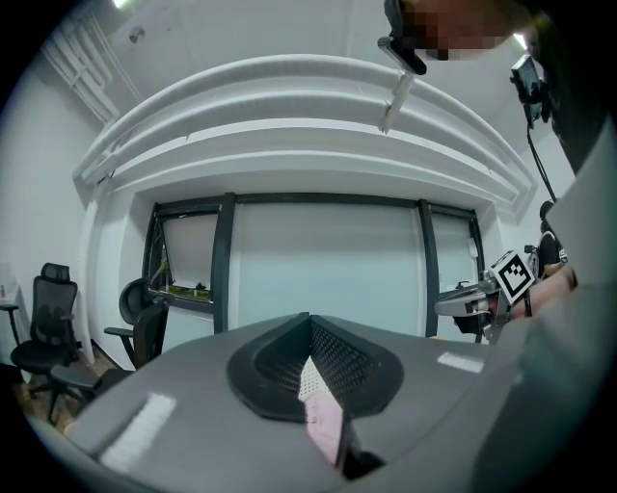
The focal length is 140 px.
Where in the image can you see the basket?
(308,380)

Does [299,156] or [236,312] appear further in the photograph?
[236,312]

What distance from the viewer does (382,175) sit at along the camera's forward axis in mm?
870

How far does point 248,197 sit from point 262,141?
0.470 meters

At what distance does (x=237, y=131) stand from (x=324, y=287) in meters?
1.267

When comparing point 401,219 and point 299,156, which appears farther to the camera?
point 401,219

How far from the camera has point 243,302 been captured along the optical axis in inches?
40.68

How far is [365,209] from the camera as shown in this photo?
119.8 cm

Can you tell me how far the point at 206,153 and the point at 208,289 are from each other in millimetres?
1234

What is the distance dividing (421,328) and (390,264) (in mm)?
692

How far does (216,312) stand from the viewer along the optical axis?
0.906 metres

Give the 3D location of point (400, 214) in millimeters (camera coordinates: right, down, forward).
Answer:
(859, -275, 1203)

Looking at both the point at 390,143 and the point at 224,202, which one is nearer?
the point at 390,143

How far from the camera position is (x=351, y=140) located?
848 mm

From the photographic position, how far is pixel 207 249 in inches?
46.89

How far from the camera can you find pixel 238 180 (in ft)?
3.080

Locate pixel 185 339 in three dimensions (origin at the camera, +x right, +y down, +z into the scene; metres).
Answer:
(-1.102, 0.865, 0.934)

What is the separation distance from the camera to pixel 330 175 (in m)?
0.908
